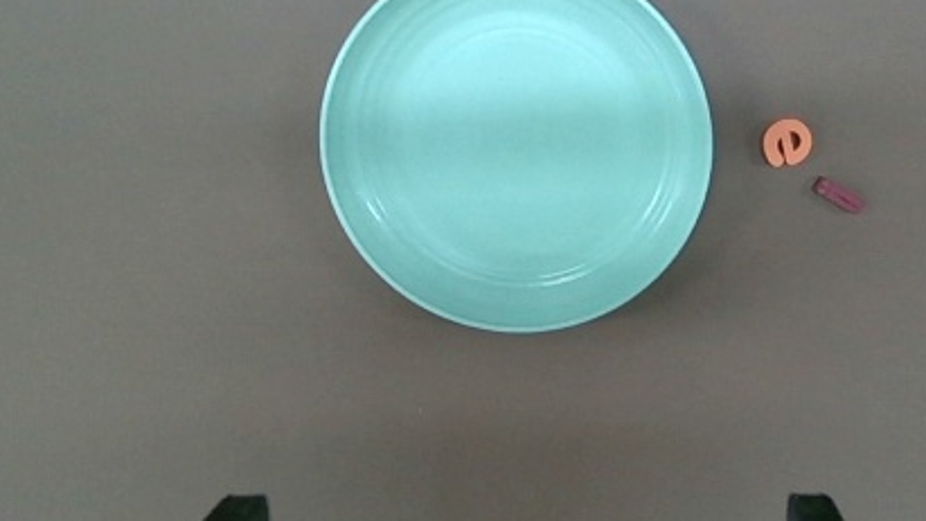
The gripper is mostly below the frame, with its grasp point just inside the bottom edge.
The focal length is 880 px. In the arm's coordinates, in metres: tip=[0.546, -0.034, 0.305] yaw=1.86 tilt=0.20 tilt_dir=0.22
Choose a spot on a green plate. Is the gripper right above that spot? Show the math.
Green plate: pixel (517, 138)
Spot straight below the gripper: (573, 133)
Error right in the picture ≈ -0.030 m
Error up in the picture ≈ -0.002 m
Picture right, in the arm's axes = (cos(yaw), sin(yaw)) = (cos(1.86), sin(1.86)) = (-0.285, 0.958)
Picture up, in the arm's axes = (-sin(yaw), cos(yaw)) = (-0.958, -0.285)
Move = error right × picture right + error up × picture up = -0.030 × (-0.285, 0.958) + (-0.002) × (-0.958, -0.285) = (0.010, -0.028) m
Goal = tip + move = (0.546, -0.034) + (0.010, -0.028) = (0.556, -0.062) m
Length of the move = √(0.010² + (-0.028)²) = 0.030 m
Lined up (within 0.02 m)? 0.030 ≥ 0.02, so no
